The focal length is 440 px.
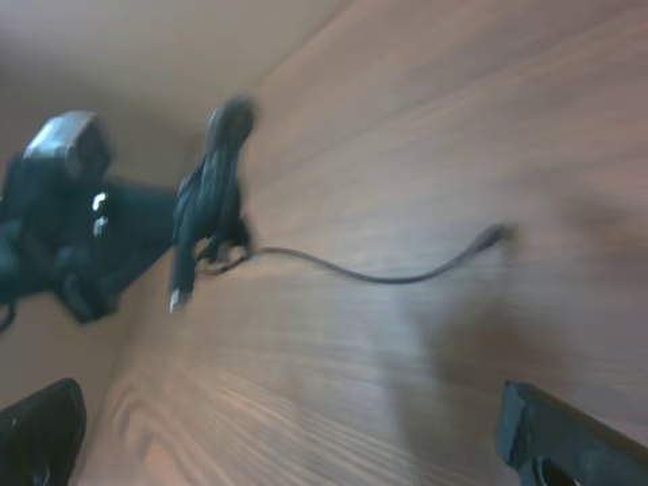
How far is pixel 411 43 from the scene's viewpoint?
0.441m

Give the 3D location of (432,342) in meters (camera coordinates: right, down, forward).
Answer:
(0.072, 0.066, 0.295)

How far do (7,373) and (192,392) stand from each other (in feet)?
1.551

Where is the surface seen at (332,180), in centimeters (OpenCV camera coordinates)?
(0.9, -6.7, 46.7)

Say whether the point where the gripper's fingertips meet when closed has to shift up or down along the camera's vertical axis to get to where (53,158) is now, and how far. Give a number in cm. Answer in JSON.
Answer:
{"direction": "up", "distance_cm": 8.3}

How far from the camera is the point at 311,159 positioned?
52.3cm

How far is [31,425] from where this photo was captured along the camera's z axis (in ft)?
0.237

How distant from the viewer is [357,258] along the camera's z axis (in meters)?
0.390

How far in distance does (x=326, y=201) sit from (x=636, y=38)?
28.1cm

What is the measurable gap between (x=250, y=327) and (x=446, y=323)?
0.875 ft

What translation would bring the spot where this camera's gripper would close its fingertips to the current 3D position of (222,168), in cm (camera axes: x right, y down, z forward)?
(-4.8, -7.4, 13.5)

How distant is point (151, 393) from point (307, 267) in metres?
0.399

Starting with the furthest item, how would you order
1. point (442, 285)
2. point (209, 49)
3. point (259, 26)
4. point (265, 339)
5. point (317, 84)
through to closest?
point (209, 49), point (259, 26), point (317, 84), point (265, 339), point (442, 285)

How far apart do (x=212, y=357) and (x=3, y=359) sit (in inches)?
20.15

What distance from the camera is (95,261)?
23.8 cm

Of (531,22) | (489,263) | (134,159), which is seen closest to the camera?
(489,263)

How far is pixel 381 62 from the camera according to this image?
474 mm

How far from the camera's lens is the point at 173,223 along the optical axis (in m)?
0.252

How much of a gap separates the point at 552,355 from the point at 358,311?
158 millimetres

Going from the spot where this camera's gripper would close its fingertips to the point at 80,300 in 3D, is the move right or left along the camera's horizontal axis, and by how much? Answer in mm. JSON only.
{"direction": "left", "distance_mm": 140}

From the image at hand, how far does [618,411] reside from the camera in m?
0.204

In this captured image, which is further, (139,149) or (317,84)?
(139,149)

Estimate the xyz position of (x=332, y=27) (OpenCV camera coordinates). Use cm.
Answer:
(1.2, -30.1, 61.0)

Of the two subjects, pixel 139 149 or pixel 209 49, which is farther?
pixel 139 149

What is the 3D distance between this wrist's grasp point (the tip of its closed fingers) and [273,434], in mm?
333

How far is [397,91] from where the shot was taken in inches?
17.00
